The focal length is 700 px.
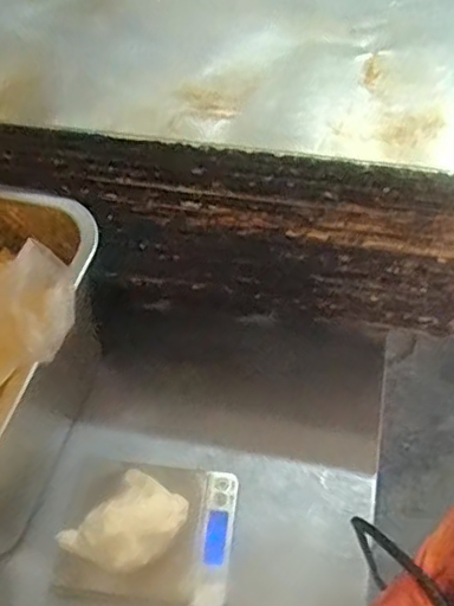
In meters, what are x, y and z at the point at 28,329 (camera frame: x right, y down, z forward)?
(-0.103, 0.015, 0.361)

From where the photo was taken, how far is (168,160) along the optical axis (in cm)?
51.5

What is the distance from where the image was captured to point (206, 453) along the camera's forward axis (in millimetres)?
553

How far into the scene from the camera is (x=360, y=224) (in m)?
0.522

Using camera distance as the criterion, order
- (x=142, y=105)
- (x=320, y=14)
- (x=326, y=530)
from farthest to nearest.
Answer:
(x=320, y=14), (x=142, y=105), (x=326, y=530)

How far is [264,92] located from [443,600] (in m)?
0.416

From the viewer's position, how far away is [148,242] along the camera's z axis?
1.925ft

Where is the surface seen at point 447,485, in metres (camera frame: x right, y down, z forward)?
(0.439, 0.367, 1.378)

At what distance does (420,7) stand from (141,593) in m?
0.531

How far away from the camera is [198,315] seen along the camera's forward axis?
64.7cm

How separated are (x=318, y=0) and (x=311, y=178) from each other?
23.8cm

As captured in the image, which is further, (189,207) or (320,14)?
(320,14)

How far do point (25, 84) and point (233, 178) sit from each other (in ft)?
0.685

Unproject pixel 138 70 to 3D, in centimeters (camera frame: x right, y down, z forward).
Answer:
(-7.3, -18.8, 59.7)

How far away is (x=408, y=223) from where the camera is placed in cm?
51.2

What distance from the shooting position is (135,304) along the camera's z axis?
644 millimetres

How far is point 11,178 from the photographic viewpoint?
56.0 centimetres

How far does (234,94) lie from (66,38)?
17.3 centimetres

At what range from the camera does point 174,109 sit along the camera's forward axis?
1.835 ft

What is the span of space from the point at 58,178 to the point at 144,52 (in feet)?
0.479

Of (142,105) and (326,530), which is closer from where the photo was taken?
(326,530)

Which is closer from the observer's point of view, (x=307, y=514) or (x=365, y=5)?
(x=307, y=514)

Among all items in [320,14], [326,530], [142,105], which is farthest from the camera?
[320,14]
